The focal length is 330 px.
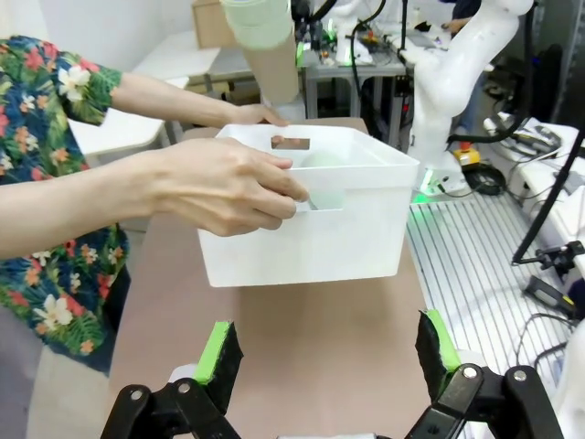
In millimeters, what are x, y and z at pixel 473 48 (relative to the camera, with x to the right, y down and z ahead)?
(424, -425, 626)

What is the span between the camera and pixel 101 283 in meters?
0.641

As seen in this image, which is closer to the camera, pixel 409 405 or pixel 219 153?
pixel 219 153

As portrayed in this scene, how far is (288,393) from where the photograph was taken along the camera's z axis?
48.7 cm

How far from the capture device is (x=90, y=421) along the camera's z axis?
3.750 feet

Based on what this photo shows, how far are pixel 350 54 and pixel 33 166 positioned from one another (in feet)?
5.808

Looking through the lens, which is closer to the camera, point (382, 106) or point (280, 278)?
point (280, 278)

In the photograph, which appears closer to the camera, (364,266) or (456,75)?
(364,266)

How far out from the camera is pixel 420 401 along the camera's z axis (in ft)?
1.503

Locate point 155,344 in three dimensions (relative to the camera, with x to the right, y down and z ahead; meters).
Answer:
(-0.259, 0.218, 0.551)

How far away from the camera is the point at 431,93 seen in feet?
2.460

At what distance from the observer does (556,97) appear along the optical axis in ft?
7.320

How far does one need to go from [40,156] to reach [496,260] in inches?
42.30

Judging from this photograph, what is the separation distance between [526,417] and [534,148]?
1243mm

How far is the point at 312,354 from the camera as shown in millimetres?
532

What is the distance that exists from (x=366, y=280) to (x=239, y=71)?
1.477 m

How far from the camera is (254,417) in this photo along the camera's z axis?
0.460 metres

